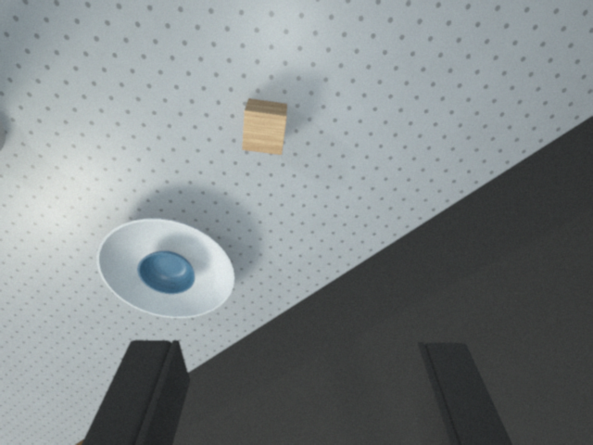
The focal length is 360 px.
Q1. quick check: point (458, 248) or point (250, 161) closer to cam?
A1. point (250, 161)

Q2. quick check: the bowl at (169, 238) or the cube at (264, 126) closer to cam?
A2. the cube

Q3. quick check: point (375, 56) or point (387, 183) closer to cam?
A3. point (375, 56)

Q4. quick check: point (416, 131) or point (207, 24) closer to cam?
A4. point (207, 24)

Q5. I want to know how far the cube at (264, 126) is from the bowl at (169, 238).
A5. 23.3 cm

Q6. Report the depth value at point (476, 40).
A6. 36.6 cm

